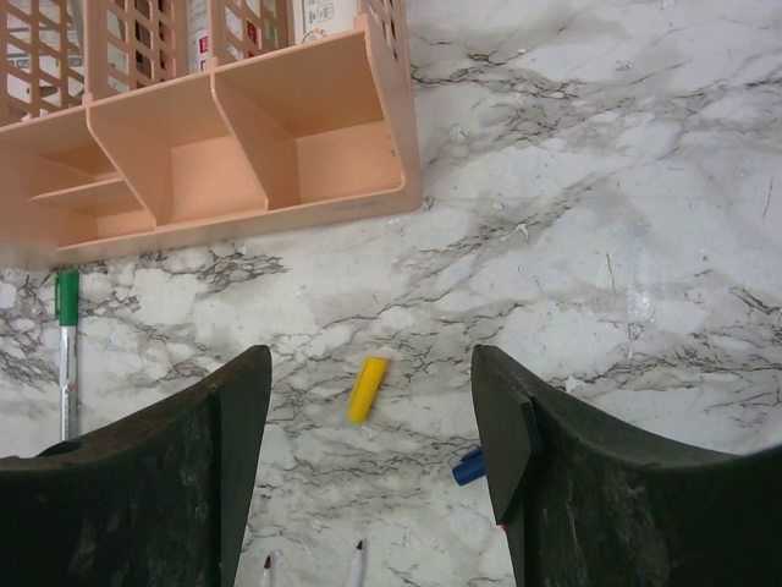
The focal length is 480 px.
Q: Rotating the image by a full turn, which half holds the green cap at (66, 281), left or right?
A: left
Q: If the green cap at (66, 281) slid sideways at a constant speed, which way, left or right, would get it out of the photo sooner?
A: left
